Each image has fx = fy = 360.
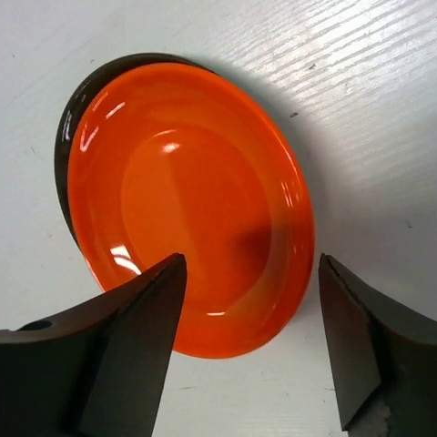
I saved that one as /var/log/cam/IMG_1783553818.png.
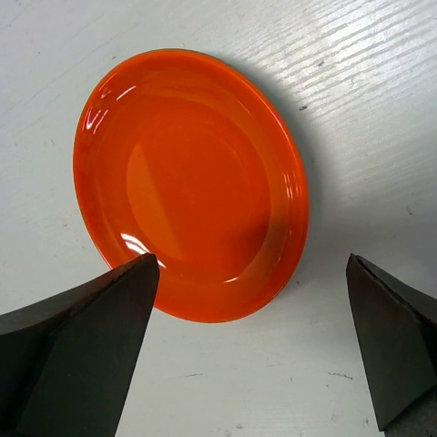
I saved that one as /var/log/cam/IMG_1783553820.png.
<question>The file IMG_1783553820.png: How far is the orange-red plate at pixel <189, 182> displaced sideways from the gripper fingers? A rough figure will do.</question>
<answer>left by 4 centimetres</answer>
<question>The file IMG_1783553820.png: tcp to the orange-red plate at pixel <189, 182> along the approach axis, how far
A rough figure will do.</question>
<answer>7 centimetres</answer>
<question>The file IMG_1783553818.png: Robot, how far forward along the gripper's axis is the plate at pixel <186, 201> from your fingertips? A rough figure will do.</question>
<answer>5 centimetres</answer>
